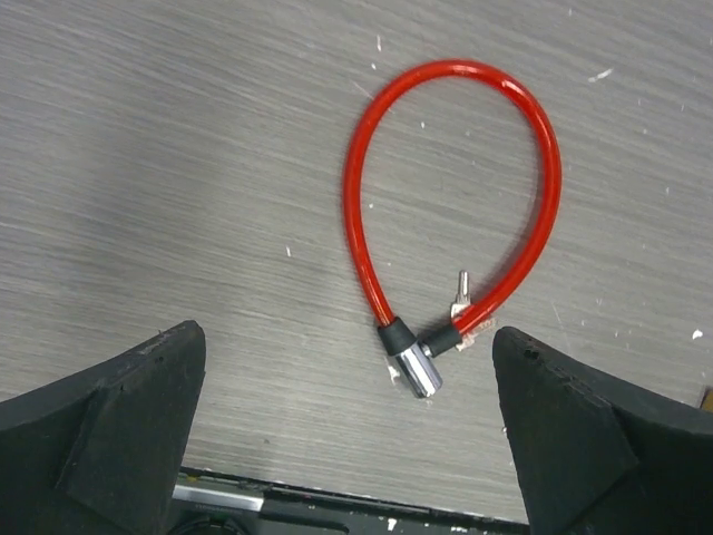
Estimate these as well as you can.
how far away is the spot at column 685, row 83 from the spot at column 115, row 489
Measure in centimetres. No need to be exact. Format: JSON
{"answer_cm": 49}
Which is farther from the spot the photo was taken from, the spot at column 18, row 41 or the spot at column 626, row 414? Format: JSON
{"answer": "spot at column 18, row 41"}
Find the depth of the spot at column 115, row 489. Measure in centimetres. No need to be exact. Format: JSON
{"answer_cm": 9}
Quick one: depth of the spot at column 538, row 336? Measure in centimetres. No need to be exact. Format: JSON
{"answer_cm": 39}
Estimate depth: the spot at column 685, row 83. Measure in centimetres. No need to be exact. Format: JSON
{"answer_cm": 41}
How far does the spot at column 217, row 280 lie from the point of view of this shot? Measure in centimetres. No need to be exact. Format: JSON
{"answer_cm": 34}
Any idea how far the spot at column 217, row 280 is from the spot at column 538, row 336? Measure in centimetres. No need to be exact. Format: JSON
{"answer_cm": 26}
